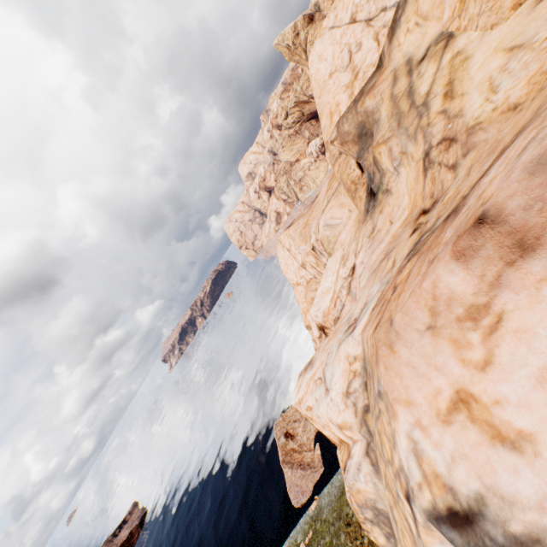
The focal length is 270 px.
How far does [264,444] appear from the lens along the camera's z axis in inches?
1909

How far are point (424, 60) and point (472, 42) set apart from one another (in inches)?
82.6

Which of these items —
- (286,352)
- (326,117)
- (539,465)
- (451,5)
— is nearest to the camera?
(539,465)

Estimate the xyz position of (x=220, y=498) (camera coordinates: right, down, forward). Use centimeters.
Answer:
(-995, 4194, 5094)

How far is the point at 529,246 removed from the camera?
8.95ft

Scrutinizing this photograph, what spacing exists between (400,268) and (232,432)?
67458mm

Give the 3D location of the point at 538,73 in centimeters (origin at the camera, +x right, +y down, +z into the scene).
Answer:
(529, -399, 547)

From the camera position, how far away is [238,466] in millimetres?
51594

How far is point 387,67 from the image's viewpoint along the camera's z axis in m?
13.1

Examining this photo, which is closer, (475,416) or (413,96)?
(475,416)

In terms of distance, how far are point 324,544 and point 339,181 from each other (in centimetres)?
3374

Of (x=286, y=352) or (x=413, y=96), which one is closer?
(x=413, y=96)

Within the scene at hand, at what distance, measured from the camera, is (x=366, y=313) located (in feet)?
26.9

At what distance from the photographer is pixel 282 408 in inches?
1959

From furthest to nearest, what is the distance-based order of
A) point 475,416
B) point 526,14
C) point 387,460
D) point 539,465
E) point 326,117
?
1. point 326,117
2. point 526,14
3. point 387,460
4. point 475,416
5. point 539,465

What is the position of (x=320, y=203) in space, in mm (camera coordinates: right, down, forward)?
(4623, -6789, 26656)

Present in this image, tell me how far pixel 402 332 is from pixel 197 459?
84842 millimetres

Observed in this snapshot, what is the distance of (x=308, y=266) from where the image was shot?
32.1 metres

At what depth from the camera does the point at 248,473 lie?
47719 mm

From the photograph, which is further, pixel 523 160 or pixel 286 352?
pixel 286 352

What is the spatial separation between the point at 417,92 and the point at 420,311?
1017 centimetres

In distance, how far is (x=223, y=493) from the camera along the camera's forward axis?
50906 mm

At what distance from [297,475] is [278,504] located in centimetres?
589
